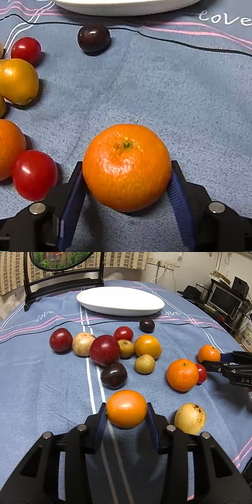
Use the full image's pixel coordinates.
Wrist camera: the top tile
Width-wise, the single dark plum near (94, 39) comes in at 1.2 inches.
In the real scene, the red tomato near (34, 174) and the single dark plum near (94, 39) are separated by 5.2 inches, point to point.
